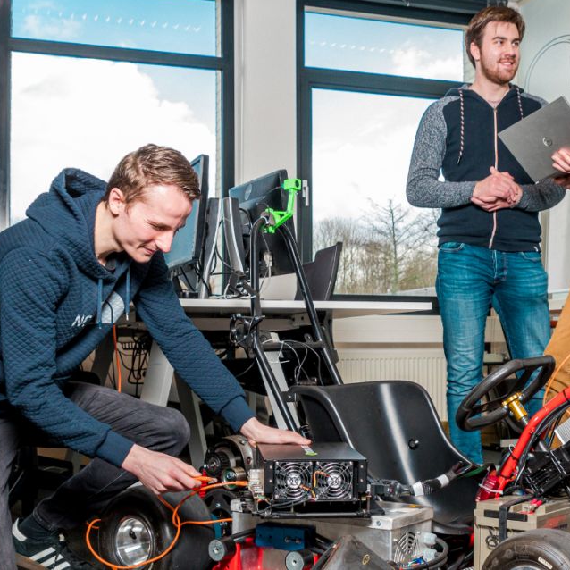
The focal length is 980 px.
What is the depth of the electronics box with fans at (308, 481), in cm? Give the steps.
Endpoints: (248, 486), (368, 484)
Real size ≈ 21.0 cm
Size in pixels = √((368 - 248)² + (486 - 484)²) = 120 px
Depth = focal length × real size / size in pixels = 980 × 21.0 / 120 = 171.5 cm
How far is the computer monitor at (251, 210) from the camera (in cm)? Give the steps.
Endpoints: (267, 173), (267, 276)
Real size ≈ 34.4 cm
Size in pixels = 276 - 173 = 103 px
Depth = focal length × real size / size in pixels = 980 × 34.4 / 103 = 327.3 cm
